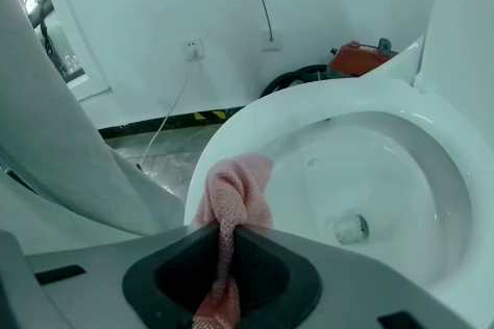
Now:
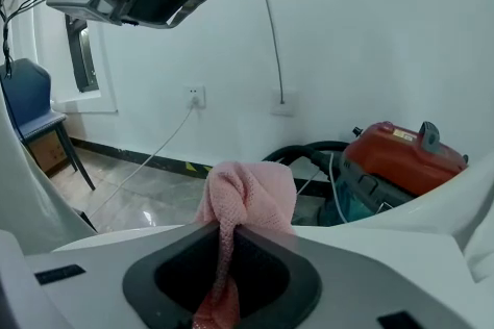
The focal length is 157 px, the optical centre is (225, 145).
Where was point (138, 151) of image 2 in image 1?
[143, 119]
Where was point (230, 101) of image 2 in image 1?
[227, 46]
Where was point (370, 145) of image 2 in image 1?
[345, 57]
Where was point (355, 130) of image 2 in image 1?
[332, 50]
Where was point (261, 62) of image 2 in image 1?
[248, 9]
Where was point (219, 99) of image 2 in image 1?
[216, 47]
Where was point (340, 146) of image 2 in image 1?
[322, 67]
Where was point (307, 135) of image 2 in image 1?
[294, 61]
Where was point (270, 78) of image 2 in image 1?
[258, 21]
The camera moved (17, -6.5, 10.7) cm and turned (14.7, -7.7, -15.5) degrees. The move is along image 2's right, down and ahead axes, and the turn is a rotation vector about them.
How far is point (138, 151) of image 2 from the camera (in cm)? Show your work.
Match in image 1: (143, 119)
Lens distortion: too large to triangulate
Estimated depth ~ 89.0 cm
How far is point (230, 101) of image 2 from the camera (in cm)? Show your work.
Match in image 1: (227, 46)
Lens distortion: too large to triangulate
Estimated depth ~ 59.8 cm
